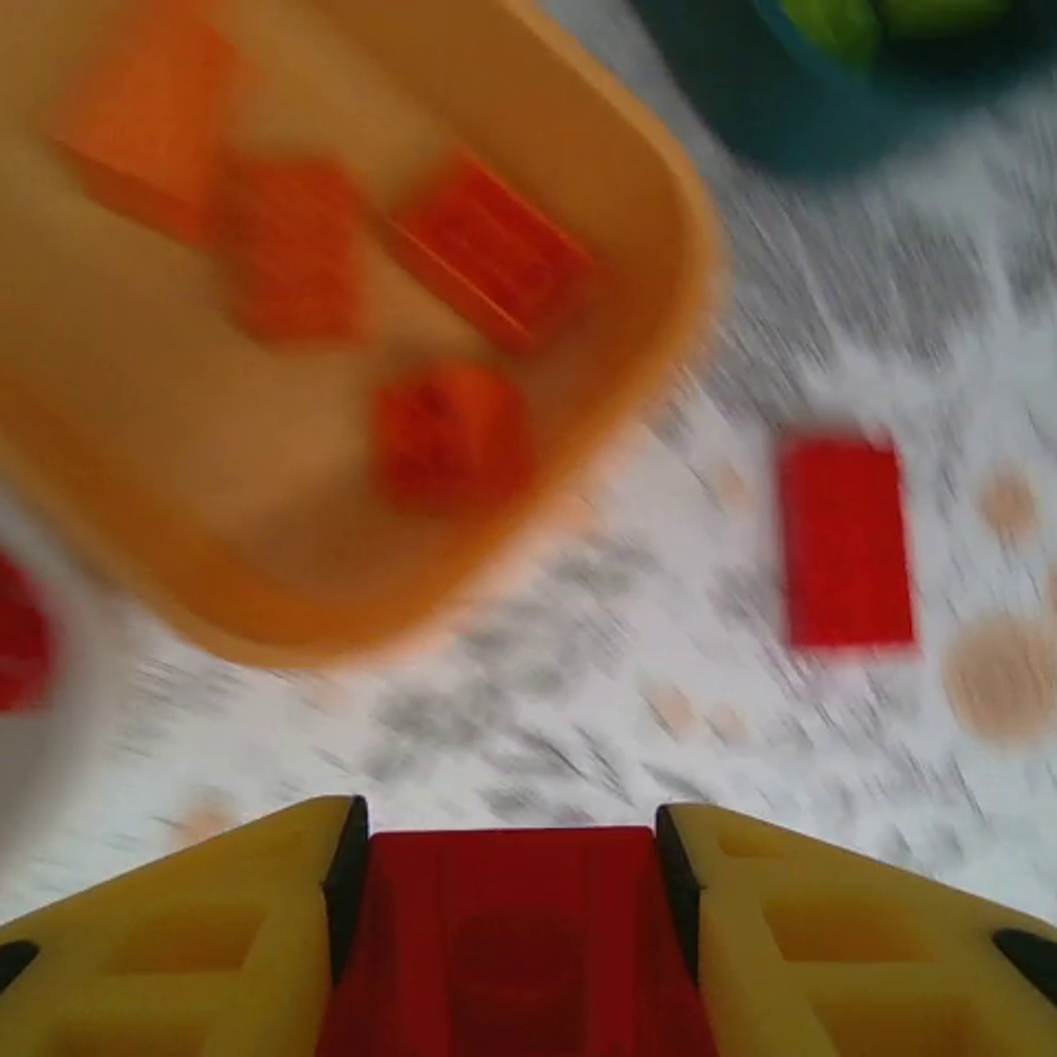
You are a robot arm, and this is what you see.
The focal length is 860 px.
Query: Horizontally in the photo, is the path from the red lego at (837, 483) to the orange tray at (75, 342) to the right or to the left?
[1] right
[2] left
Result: [2]
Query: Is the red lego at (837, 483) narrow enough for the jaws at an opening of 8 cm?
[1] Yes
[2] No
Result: [1]
